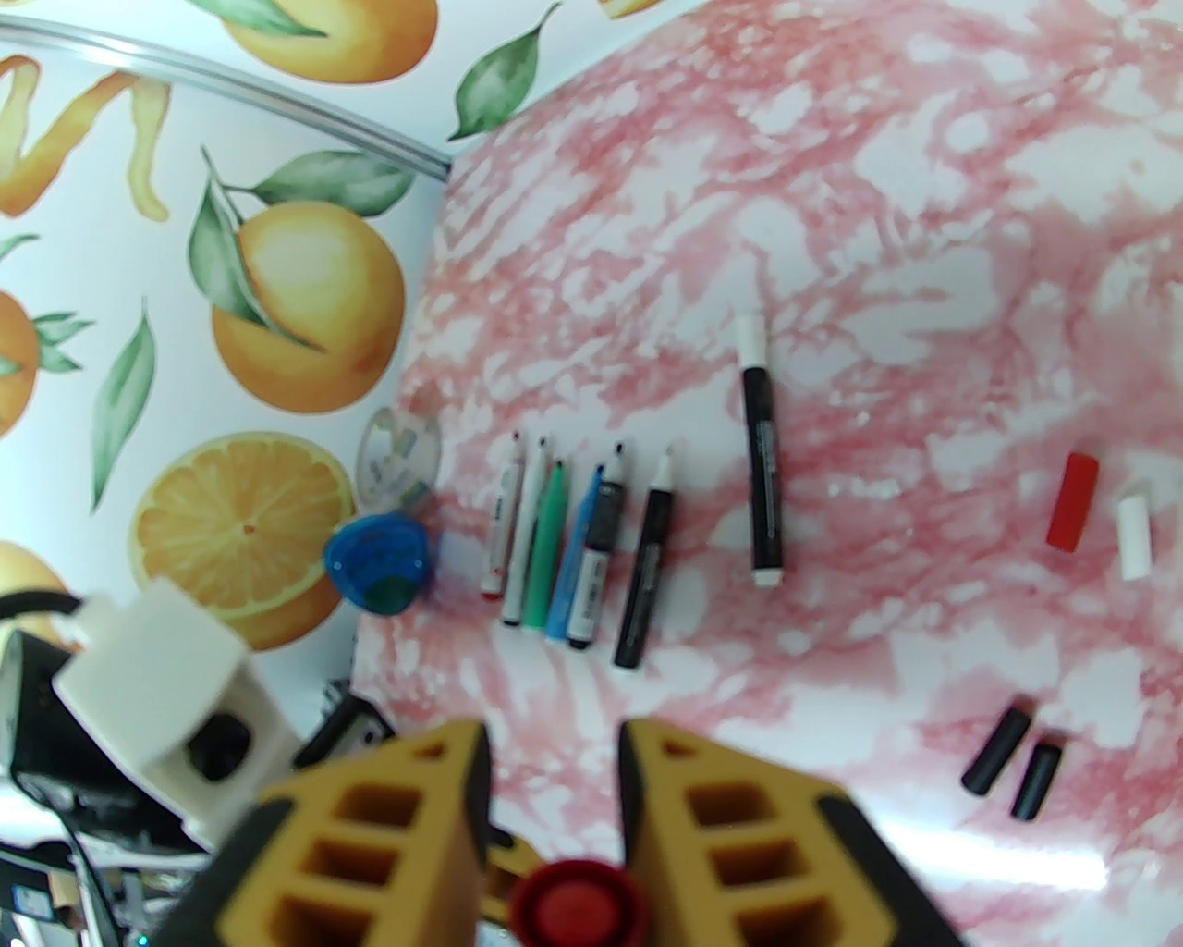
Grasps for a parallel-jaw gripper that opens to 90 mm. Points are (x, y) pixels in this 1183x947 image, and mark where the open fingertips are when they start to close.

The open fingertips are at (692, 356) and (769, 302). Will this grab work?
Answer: No

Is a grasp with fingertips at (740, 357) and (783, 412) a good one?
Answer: No

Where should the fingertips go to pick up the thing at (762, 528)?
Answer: [[740, 448], [797, 428]]

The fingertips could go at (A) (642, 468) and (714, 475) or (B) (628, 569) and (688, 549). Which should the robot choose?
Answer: B

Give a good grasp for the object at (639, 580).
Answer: [[623, 556], [693, 576]]

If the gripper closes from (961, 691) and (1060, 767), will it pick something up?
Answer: Yes

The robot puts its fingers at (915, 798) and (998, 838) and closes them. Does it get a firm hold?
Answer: No

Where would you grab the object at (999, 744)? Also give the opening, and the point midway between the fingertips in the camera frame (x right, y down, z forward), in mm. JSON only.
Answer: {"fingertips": [[967, 729], [1031, 768]], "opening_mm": 39, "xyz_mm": [180, 123, 173]}

